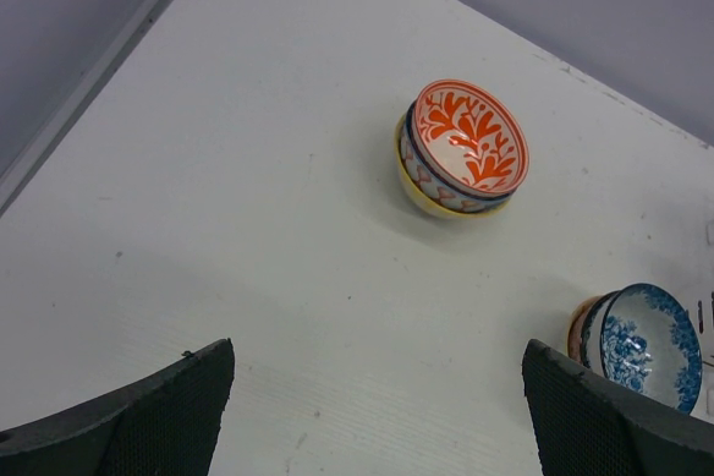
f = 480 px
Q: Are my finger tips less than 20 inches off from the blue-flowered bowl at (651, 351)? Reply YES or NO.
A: YES
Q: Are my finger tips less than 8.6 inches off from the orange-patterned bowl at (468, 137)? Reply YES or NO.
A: NO
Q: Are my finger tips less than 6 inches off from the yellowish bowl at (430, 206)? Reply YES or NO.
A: NO
